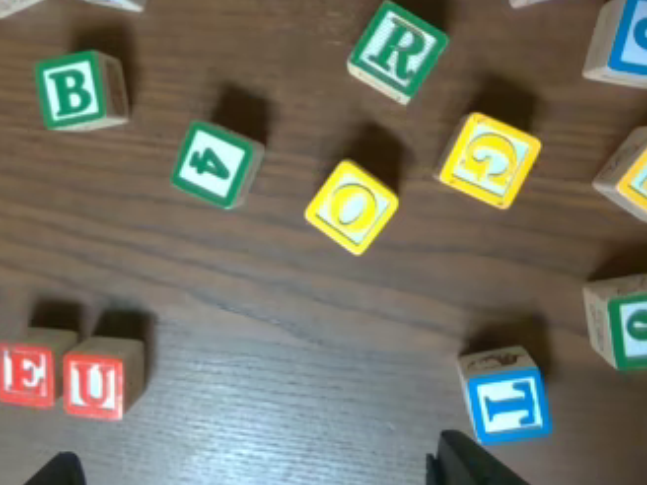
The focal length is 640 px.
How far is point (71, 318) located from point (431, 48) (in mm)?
215

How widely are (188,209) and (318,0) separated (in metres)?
0.112

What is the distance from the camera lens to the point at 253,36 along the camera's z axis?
292mm

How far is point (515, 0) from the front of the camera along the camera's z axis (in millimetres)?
274

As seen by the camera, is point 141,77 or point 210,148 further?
point 141,77

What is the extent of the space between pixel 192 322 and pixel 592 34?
21.8cm

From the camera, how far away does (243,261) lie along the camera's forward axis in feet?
1.008

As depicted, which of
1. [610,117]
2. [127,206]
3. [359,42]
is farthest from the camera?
[127,206]

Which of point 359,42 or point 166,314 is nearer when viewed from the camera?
point 359,42

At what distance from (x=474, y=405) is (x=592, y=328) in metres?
0.064

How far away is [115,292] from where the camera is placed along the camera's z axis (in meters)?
0.314

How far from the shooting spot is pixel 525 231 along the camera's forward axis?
0.296 meters

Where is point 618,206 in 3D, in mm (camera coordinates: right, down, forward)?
(124, -15, 291)

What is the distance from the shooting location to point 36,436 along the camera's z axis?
32.9cm

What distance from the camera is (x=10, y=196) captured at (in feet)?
1.021

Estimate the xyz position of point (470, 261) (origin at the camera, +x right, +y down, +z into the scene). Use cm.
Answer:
(6.5, 0.9, 30.0)

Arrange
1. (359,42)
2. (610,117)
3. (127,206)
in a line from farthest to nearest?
(127,206) > (610,117) > (359,42)

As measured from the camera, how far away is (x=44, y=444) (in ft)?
1.082

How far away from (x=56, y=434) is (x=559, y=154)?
0.935 ft

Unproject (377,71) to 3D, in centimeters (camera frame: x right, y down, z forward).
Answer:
(2.1, -6.8, 26.3)

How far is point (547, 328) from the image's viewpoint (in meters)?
0.301

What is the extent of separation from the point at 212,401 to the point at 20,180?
14.9 centimetres
